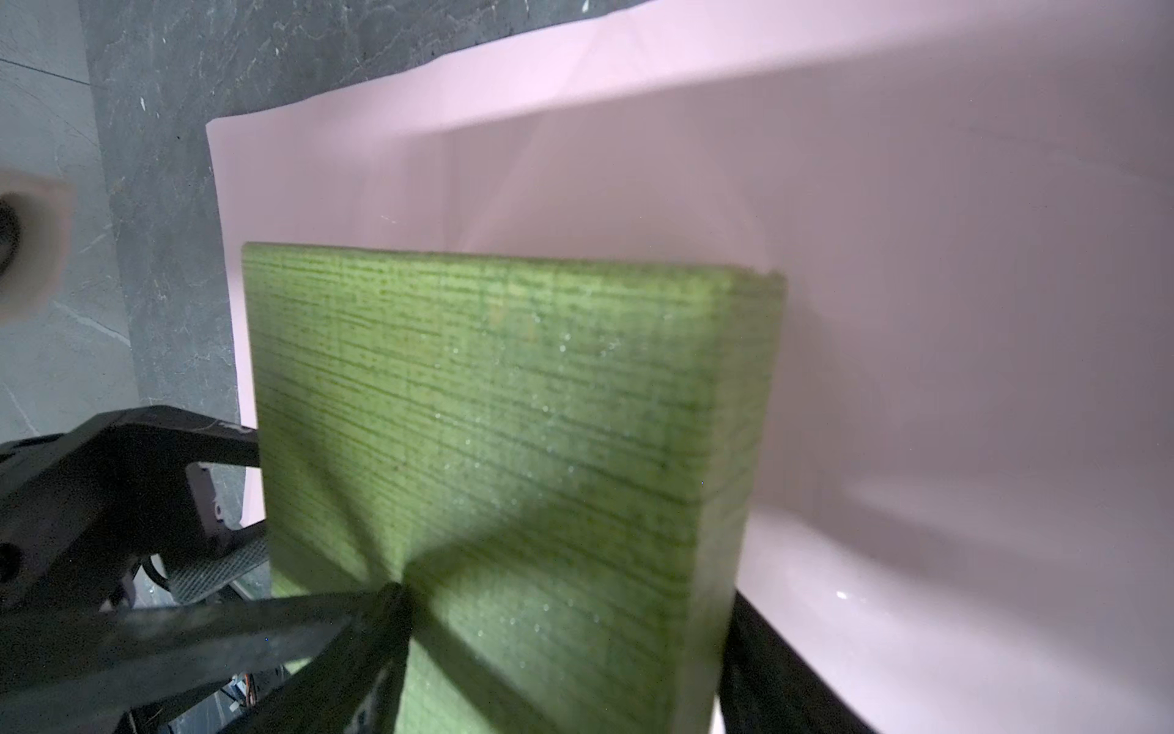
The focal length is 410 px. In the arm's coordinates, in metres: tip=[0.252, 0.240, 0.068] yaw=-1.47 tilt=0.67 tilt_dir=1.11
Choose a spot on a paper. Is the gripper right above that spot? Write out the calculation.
Paper: at (923, 154)
Where the gripper would land: (557, 602)
Offset right in the image ≈ 0.064 m
Offset up in the image ≈ 0.094 m
Image right, in the arm's axes = (cos(yaw), sin(yaw)) = (cos(-1.47), sin(-1.47)) = (0.101, -0.995)
Image up, in the arm's axes = (-sin(yaw), cos(yaw)) = (0.995, 0.101)
Move = offset right * image right + offset up * image up = 0.064 * (0.101, -0.995) + 0.094 * (0.995, 0.101) = (0.100, -0.054) m
Goal = tip + move = (0.252, 0.240) + (0.100, -0.054) = (0.352, 0.186) m
Distance to move = sqrt(0.100^2 + (-0.054)^2) = 0.114 m
Lined up (within 0.02 m)? 0.114 >= 0.02, so no
